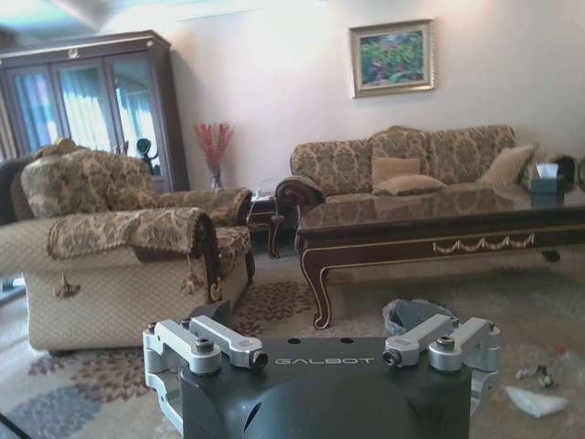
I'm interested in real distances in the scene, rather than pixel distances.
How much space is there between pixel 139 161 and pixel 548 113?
3.77m

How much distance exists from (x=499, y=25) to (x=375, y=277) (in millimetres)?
2851

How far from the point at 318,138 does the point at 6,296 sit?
9.888ft

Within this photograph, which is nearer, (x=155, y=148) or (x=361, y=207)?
(x=361, y=207)

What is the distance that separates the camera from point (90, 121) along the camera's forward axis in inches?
137.74

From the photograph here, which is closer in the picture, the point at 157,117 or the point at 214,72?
the point at 157,117

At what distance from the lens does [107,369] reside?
5.205 ft

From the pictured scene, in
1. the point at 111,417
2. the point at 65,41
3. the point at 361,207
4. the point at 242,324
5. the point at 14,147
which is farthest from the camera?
the point at 14,147

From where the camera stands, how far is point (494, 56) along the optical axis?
3.46 metres

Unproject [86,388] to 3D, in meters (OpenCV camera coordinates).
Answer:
(-0.850, 0.667, 1.462)

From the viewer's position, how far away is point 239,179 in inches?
149.39

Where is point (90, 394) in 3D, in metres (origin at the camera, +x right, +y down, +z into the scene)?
(-0.810, 0.673, 1.418)

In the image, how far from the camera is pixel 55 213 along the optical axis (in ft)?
5.16

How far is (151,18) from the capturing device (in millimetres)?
3616

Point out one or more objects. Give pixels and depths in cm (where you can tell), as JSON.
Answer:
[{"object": "table", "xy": [439, 240], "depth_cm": 166.3}, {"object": "bin", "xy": [413, 315]}, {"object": "white paper", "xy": [535, 401], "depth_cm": 110.0}]

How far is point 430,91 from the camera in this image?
11.691 ft

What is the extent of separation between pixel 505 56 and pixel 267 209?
275.6 centimetres

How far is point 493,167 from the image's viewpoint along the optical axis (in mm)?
3118
